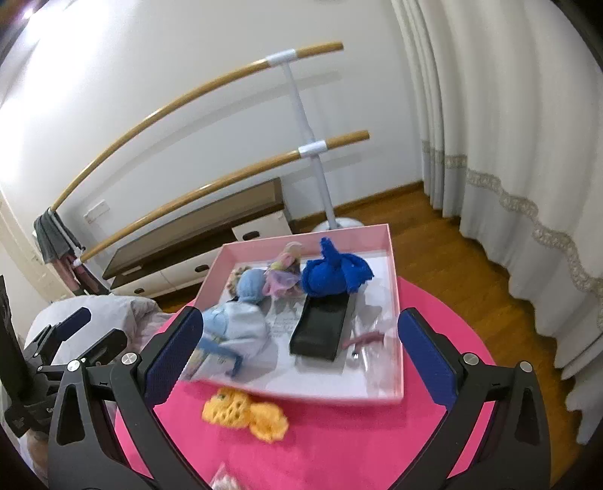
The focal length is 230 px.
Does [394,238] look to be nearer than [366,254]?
No

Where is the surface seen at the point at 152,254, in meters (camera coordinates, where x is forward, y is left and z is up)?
(1.198, 0.885, -0.063)

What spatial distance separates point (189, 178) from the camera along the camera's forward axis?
127.5 centimetres

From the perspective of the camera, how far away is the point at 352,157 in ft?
4.47

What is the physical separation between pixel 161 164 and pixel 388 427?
5.013 feet

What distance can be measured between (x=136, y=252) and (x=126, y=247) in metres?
0.26

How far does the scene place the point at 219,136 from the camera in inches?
45.30

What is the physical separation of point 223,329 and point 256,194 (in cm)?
111.5

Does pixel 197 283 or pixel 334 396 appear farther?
pixel 197 283

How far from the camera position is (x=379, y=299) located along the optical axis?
0.927 ft

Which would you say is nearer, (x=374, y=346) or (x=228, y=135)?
(x=374, y=346)

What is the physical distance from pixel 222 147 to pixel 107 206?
101.5 centimetres

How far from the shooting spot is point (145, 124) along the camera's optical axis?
31.95 inches

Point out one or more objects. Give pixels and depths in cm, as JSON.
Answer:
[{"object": "sock ball", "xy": [250, 284], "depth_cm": 30.1}, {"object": "box", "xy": [396, 301], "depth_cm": 24.1}]

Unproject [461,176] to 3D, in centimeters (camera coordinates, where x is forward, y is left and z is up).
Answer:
(97.9, -85.8, 35.5)

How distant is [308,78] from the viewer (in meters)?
1.01

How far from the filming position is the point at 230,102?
1037mm

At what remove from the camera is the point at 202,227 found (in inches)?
47.41
